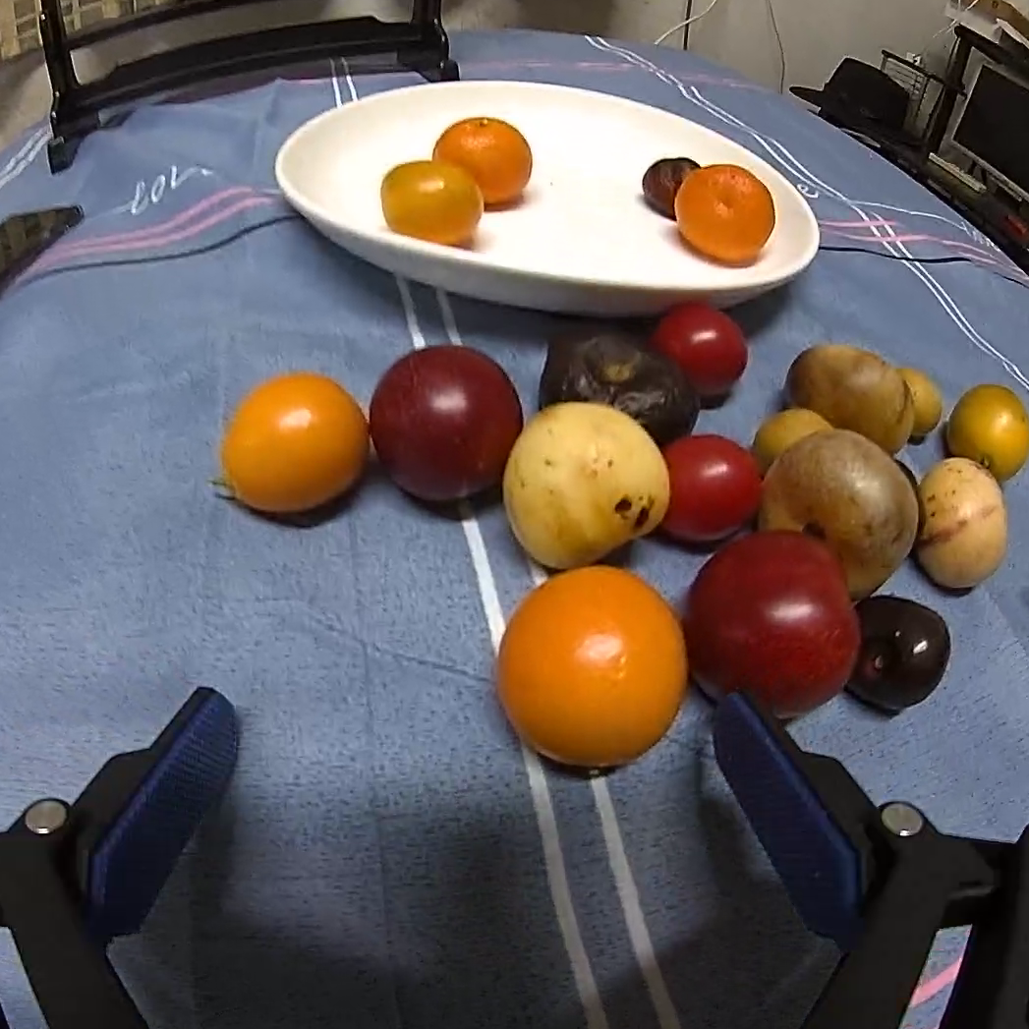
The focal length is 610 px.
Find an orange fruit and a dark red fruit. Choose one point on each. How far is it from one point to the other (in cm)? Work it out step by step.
Orange fruit: pixel (595, 675), depth ≈ 9.9 cm
Dark red fruit: pixel (447, 409), depth ≈ 13.8 cm
Offset across the image ≈ 5.9 cm
Depth offset = 13.8 − 9.9 = 3.9 cm
Total distance = √(offset across the image² + depth offset²) = √(5.9² + 3.9²) = 7.1 cm
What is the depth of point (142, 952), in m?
0.09
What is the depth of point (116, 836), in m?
0.06
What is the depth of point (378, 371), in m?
0.19
